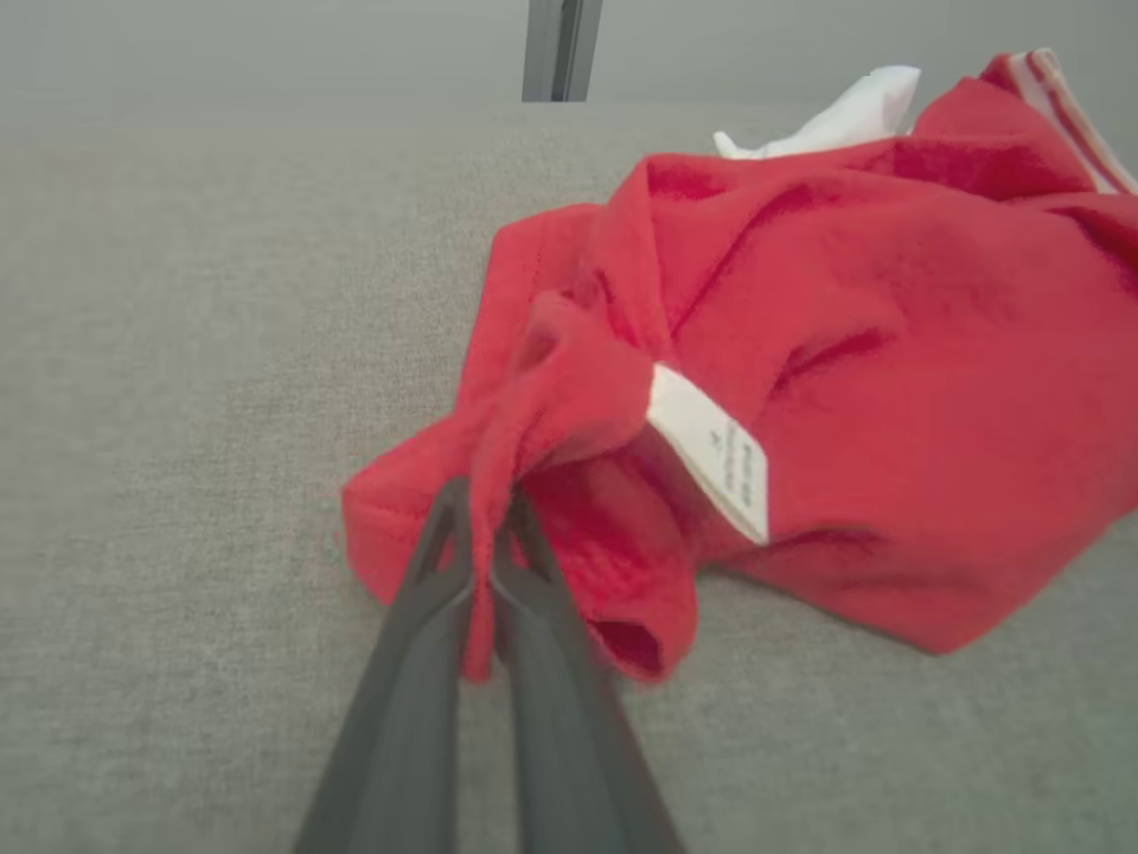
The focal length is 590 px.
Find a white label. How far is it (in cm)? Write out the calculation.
Pixel: (720, 452)
Opposite edges: (654, 376), (767, 511)
Span in pixels = √((767 - 654)² + (511 - 376)²) = 176 px
Physical span ≈ 3.2 cm
Distance = focal length · physical span / span in pixels = 590 · 3.2 / 176 = 10.7 cm
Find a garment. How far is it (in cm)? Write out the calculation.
Pixel: (957, 322)
Opposite edges: (736, 162), (868, 625)
Span in pixels = √((868 - 736)² + (625 - 162)²) = 481 px
Physical span ≈ 12.5 cm
Distance = focal length · physical span / span in pixels = 590 · 12.5 / 481 = 15.3 cm
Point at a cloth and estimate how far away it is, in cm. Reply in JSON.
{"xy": [862, 116], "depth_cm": 24.2}
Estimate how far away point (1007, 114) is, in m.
0.210
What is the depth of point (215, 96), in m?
0.538
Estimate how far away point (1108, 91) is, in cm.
60.4
